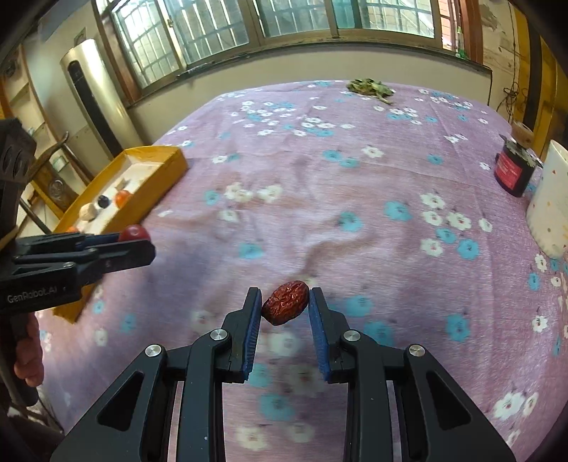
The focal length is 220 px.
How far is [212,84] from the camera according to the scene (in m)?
1.146

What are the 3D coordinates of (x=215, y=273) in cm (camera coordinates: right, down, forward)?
(-5.7, 3.1, 18.1)

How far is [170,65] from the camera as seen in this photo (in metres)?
1.237

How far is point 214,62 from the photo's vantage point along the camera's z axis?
104.6 cm

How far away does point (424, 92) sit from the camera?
1.210 feet

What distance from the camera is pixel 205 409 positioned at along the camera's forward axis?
4.3 centimetres

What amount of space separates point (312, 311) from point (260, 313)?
0.087 feet

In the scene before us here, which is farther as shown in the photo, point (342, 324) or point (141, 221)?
point (141, 221)

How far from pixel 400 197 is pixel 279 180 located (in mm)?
129

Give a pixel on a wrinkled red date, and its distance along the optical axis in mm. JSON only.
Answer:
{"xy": [286, 302], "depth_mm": 114}

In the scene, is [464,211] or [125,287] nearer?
[464,211]

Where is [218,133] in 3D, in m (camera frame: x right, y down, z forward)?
(-0.126, -0.205, 0.384)

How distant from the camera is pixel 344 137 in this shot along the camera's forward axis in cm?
27.6

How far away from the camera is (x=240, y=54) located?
0.978m

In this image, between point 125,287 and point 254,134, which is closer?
point 125,287

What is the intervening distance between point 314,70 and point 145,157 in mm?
1051

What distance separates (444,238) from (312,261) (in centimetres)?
12.1

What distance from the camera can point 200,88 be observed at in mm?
1184

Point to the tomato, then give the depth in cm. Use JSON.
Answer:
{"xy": [134, 233], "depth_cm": 13.4}
